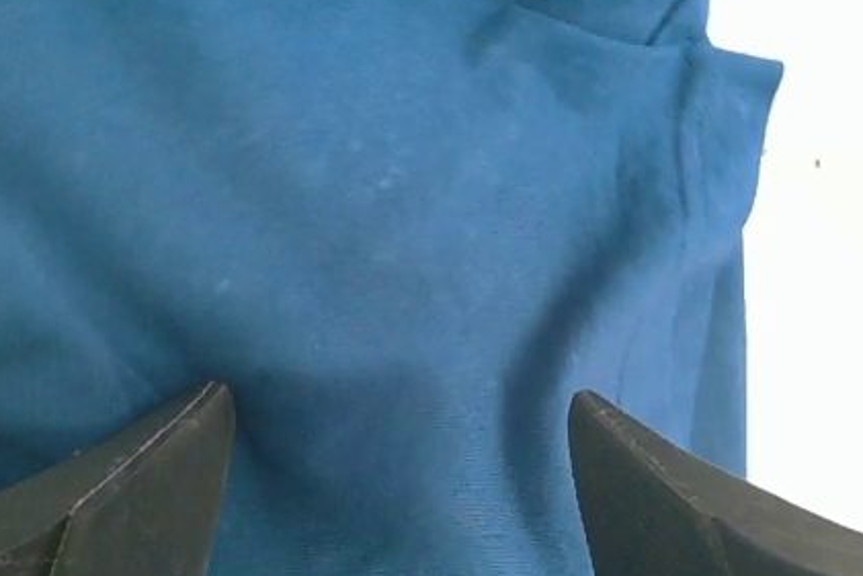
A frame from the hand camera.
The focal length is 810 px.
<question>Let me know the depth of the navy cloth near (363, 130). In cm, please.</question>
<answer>15.4 cm</answer>
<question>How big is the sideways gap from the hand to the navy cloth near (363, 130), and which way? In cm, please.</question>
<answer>0.6 cm to the left</answer>
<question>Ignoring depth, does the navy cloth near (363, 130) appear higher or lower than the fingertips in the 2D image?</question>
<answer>higher</answer>
